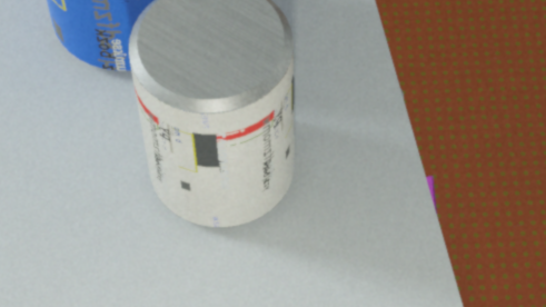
Is the can @ (216, 101) further away from the camera than point (106, 85)?

no

Measure point (106, 85) to the can @ (216, 101), straight line. Report lengths in cm. Leave out the unit.

15.5

i need the depth for point (151, 124)
Report lengths in cm. Leave out the unit.

65.2

how far away is point (295, 60) from point (304, 97)
Report lengths in cm. Leave out the unit.

2.4

So how far away from us is point (295, 60) in this picture? Report lengths in cm. Leave out the unit.

76.6

Say whether point (305, 269) is located less than 200cm from the camera that shot this.

yes

Report the depth value at point (304, 97). Report lengths in cm. Leave out the unit.

75.3

Need depth of point (381, 305) from the camera. Report lengths in cm. Leave out the unit.

68.7

